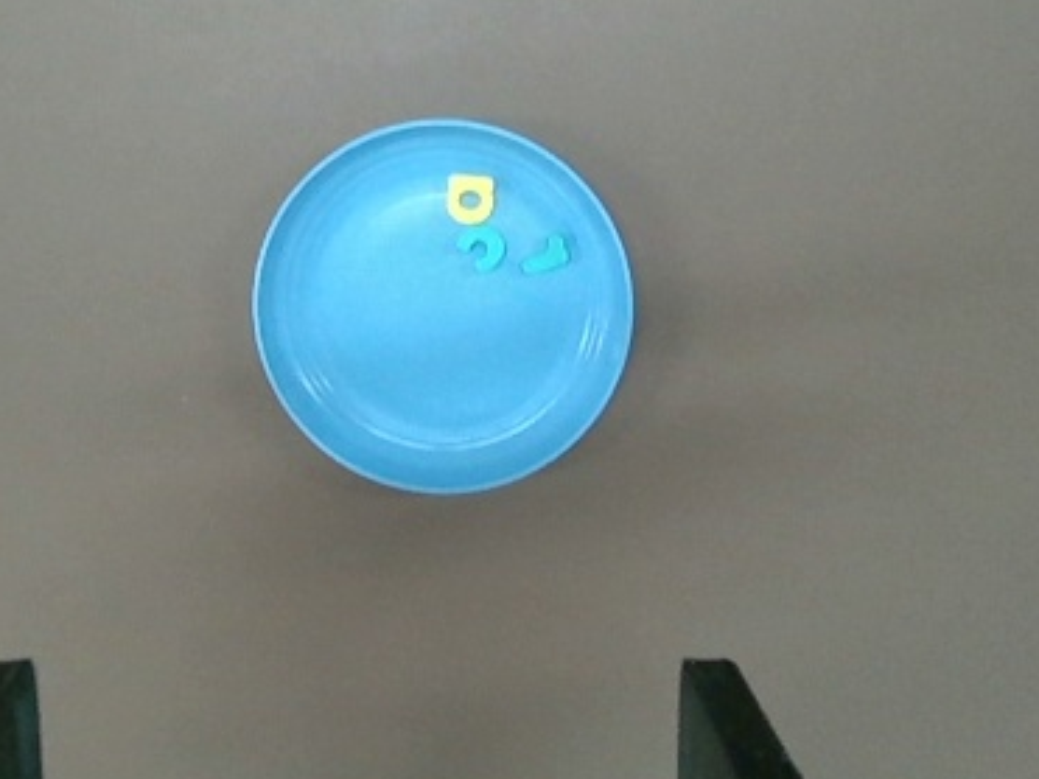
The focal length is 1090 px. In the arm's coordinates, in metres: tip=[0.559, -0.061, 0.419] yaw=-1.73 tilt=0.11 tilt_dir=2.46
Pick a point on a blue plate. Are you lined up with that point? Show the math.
Blue plate: at (368, 374)
Spot straight below the gripper: (454, 246)
Gap right in the image ~ -0.048 m
Gap up in the image ~ -0.067 m
Image right, in the arm's axes = (cos(yaw), sin(yaw)) = (cos(-1.73), sin(-1.73)) = (-0.159, -0.987)
Image up, in the arm's axes = (-sin(yaw), cos(yaw)) = (0.987, -0.159)
Move = gap right * image right + gap up * image up = -0.048 * (-0.159, -0.987) + (-0.067) * (0.987, -0.159) = (-0.058, 0.058) m
New position = tip + move = (0.559, -0.061) + (-0.058, 0.058) = (0.501, -0.003) m
Distance to move = sqrt((-0.058)**2 + 0.058**2) = 0.082 m
Lined up (within 0.02 m)? 0.082 >= 0.02, so no
